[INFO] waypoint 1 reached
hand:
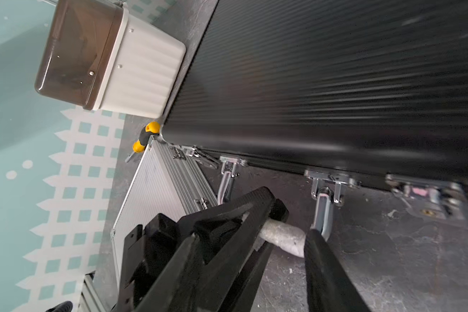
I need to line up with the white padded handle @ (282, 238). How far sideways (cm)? Approximately 2.1 cm right.
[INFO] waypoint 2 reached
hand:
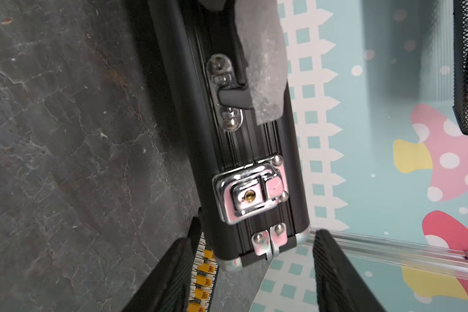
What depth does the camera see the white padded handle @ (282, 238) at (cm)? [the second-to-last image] It's about 15.0 cm away.
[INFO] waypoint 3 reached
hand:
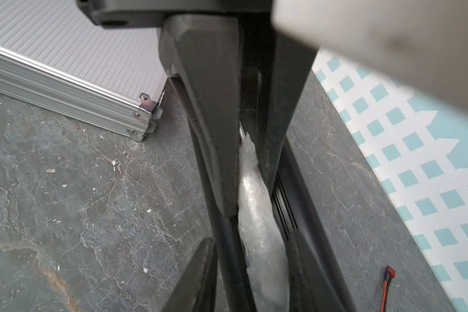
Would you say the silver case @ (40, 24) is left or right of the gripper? I'm going with left.
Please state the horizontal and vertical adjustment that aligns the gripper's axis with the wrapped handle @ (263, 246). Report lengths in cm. Roughly 0.5 cm right and 0.5 cm up.
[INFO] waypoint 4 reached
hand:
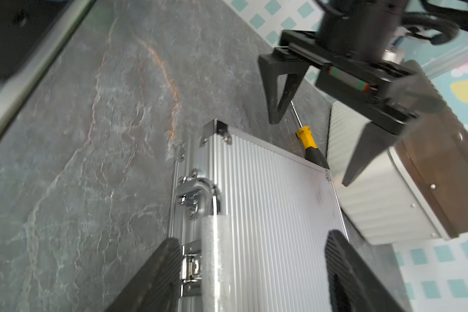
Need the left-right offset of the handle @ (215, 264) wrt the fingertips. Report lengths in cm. 2.1 cm left.
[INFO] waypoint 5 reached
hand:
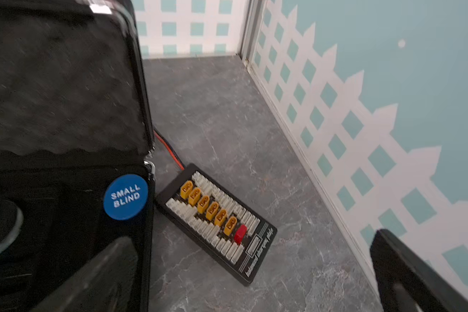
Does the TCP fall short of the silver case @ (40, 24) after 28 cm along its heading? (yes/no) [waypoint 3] No
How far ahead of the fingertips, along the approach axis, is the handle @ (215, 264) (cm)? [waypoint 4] I'd say 3.0 cm.
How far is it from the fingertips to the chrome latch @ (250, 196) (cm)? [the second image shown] The gap is 3.3 cm.
